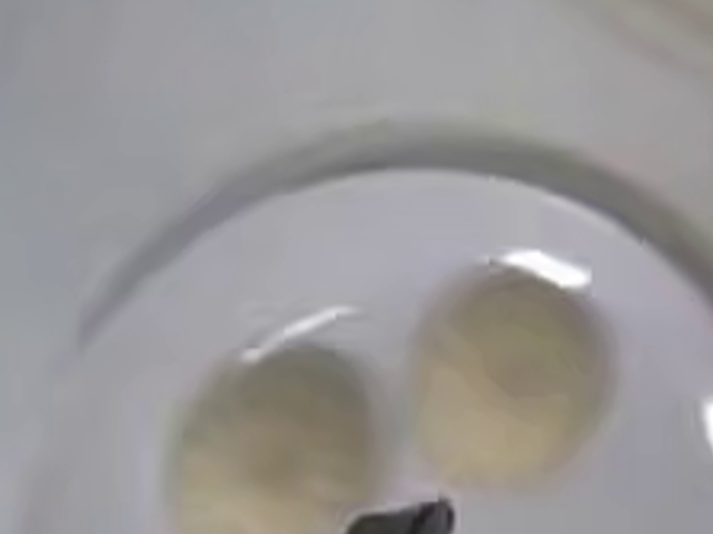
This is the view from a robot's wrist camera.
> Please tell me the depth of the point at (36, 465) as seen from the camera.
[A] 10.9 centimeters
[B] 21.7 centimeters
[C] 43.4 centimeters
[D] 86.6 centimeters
C
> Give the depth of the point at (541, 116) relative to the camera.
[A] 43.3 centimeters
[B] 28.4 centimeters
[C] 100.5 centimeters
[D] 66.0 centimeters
A
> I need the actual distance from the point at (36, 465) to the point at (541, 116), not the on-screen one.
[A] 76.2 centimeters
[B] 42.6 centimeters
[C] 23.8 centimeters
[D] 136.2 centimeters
C
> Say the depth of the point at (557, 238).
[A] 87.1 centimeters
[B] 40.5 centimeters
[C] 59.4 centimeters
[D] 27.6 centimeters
B
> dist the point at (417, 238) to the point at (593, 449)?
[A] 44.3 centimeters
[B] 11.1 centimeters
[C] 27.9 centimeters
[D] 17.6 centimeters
B
